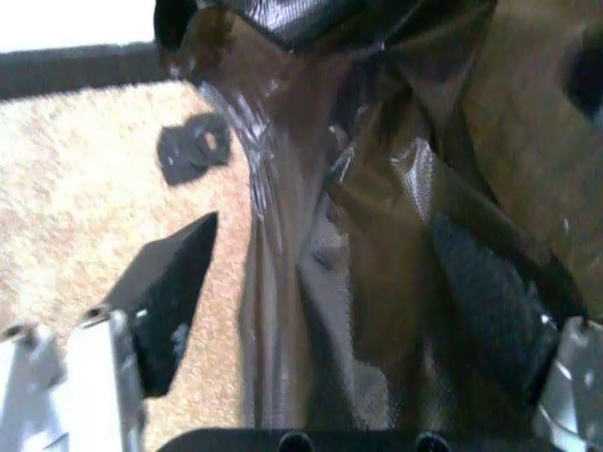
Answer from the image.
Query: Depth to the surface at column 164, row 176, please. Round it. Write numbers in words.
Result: Thirty-six centimetres.
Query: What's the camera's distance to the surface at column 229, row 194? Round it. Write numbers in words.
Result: Thirty-eight centimetres.
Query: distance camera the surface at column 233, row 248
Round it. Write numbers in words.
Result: Thirty-six centimetres.
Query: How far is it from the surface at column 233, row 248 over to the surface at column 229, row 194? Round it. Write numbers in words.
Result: Five centimetres.
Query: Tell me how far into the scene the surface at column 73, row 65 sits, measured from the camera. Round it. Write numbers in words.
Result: Thirty-three centimetres.
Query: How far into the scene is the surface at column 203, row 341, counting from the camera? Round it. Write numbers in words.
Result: Thirty-three centimetres.
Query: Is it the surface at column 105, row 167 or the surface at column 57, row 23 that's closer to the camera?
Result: The surface at column 57, row 23.
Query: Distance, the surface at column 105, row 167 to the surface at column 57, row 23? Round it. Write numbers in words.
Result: Eleven centimetres.
